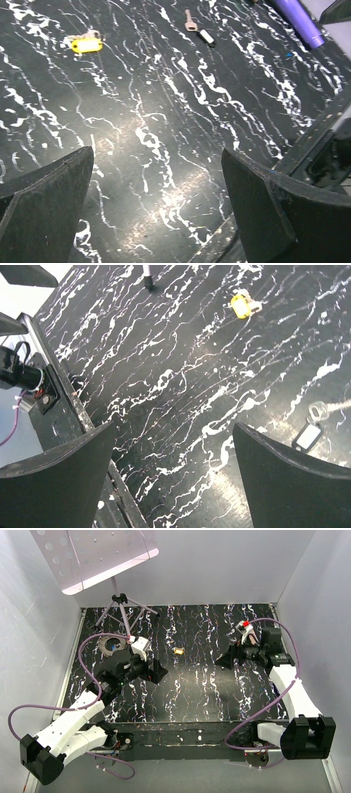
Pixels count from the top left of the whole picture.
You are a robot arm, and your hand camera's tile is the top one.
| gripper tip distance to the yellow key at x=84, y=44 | 29.8 centimeters. |
